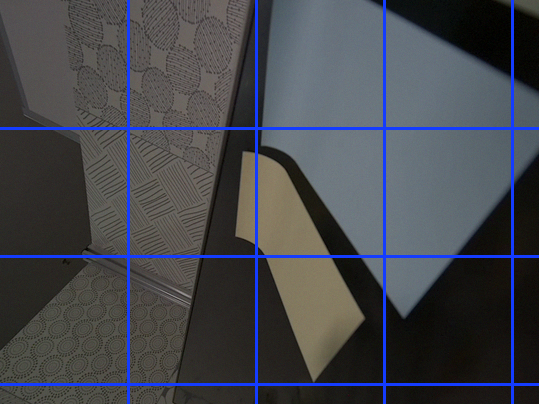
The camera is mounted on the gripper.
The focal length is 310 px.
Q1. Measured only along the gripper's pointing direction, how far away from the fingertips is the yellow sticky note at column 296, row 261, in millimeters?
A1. 44 mm.

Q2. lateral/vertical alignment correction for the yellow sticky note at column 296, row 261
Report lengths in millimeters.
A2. Right by 6 mm / up by 17 mm.

